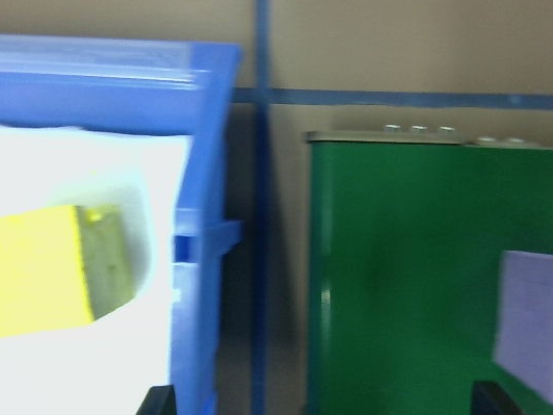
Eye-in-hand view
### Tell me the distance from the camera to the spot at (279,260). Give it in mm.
328

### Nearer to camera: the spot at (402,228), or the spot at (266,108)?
spot at (402,228)

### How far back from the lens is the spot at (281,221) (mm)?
327

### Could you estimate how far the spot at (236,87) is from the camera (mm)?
328

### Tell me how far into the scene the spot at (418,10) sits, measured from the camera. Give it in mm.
317

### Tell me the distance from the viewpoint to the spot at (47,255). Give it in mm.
241

